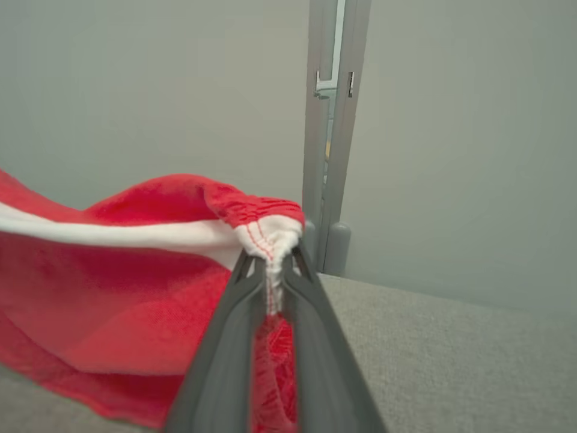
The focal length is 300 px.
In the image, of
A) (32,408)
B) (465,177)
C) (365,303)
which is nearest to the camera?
(32,408)

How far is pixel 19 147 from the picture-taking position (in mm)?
641

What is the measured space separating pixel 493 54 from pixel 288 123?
0.28 meters

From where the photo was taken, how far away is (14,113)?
1.934 ft

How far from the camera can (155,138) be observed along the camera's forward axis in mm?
552

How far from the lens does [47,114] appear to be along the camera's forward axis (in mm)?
573

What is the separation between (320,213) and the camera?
0.57 metres

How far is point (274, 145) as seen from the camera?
51.5cm

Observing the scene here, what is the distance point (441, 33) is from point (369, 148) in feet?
0.57

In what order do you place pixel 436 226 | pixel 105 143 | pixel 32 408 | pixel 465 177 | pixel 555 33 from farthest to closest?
pixel 105 143 → pixel 436 226 → pixel 465 177 → pixel 555 33 → pixel 32 408

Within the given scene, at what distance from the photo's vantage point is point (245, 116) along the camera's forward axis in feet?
1.62

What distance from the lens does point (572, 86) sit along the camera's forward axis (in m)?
0.38

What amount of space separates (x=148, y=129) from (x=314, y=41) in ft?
1.12

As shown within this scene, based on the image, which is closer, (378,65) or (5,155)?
(378,65)

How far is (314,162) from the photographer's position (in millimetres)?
516

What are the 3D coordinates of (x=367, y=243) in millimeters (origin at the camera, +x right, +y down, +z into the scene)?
(153, 53, 592)

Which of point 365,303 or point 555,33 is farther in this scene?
point 555,33

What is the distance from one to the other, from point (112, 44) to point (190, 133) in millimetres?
191

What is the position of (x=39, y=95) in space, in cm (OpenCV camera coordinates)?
(-50.7, -24.9, 55.1)

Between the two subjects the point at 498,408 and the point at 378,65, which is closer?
the point at 498,408

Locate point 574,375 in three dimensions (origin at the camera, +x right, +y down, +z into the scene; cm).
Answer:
(19.4, 10.8, 20.7)

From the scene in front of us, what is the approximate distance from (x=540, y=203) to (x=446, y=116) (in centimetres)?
20.3

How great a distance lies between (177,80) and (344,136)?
0.29 meters
